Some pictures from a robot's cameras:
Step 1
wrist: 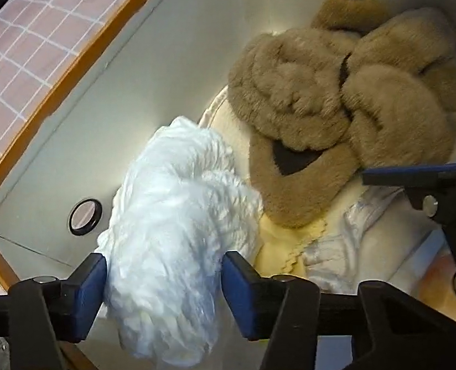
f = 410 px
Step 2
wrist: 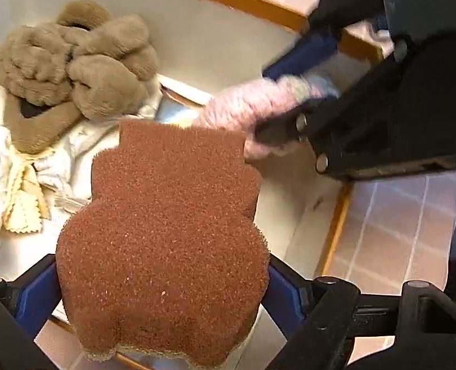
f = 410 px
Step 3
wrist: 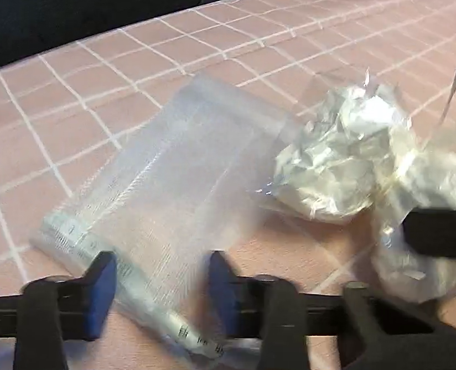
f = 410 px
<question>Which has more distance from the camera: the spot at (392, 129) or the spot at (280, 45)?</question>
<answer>spot at (280, 45)</answer>
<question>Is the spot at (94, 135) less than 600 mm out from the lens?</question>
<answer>yep</answer>
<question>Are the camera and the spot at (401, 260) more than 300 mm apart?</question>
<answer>nope</answer>
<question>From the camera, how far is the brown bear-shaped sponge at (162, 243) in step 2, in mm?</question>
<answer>132</answer>
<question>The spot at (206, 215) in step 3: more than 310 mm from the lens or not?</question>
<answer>nope</answer>
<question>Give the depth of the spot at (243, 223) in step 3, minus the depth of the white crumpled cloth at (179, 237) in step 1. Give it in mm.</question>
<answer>55</answer>
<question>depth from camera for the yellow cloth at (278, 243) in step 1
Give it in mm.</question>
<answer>208</answer>
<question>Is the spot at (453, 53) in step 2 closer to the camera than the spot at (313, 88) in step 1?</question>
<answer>yep</answer>
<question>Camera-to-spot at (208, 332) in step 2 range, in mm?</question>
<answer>119</answer>
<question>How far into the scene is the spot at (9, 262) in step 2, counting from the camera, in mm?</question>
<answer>254</answer>
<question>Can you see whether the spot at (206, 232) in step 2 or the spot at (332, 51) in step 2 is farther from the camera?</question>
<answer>spot at (332, 51) in step 2</answer>
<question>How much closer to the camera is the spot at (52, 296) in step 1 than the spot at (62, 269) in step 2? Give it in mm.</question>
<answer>20</answer>
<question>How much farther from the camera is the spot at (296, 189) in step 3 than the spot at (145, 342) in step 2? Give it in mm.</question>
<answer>38</answer>
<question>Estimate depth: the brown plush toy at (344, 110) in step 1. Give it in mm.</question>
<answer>190</answer>
